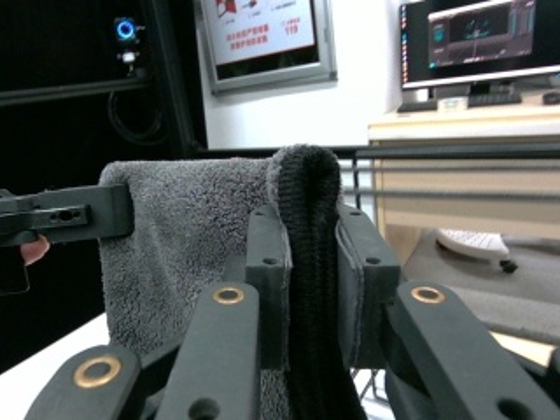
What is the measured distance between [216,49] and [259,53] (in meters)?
0.235

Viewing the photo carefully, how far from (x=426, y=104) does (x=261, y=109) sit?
698 mm

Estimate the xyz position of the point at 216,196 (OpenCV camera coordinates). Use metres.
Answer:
(-0.024, -0.005, 0.143)

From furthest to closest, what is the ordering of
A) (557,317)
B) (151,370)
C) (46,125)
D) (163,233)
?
1. (557,317)
2. (46,125)
3. (163,233)
4. (151,370)

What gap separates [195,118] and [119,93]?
0.311m

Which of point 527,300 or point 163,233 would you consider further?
point 527,300

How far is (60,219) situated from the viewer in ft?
0.544

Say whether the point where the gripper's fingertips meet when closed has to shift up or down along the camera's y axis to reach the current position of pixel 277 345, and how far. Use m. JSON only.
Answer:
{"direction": "down", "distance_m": 0.022}

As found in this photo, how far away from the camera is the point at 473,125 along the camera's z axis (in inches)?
49.43

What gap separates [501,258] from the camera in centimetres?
171.8

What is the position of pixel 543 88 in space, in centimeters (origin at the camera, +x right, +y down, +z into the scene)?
(104.8, -48.5, 152.9)

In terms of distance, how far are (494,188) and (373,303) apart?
1.449 meters

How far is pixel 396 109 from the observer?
173.0cm

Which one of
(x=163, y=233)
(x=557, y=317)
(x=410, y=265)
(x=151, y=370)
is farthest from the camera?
(x=410, y=265)

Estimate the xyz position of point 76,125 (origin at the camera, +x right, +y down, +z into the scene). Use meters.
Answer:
(-0.750, -0.312, 1.373)

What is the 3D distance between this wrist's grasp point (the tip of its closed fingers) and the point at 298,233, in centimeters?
1.9

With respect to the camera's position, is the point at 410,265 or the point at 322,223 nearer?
the point at 322,223

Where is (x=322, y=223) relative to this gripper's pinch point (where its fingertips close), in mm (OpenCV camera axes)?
(5, -3, -16)

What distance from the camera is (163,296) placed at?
0.165 m

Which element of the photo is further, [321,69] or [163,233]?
[321,69]

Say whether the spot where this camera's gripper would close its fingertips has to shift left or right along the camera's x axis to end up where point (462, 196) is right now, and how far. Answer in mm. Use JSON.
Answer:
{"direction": "right", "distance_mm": 660}

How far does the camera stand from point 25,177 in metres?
1.245

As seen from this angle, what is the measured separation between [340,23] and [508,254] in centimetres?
122.5

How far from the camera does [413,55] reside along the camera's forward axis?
1699 millimetres

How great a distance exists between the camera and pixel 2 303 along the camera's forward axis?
1.267 metres

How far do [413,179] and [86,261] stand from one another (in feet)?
4.372

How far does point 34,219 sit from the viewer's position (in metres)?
0.163
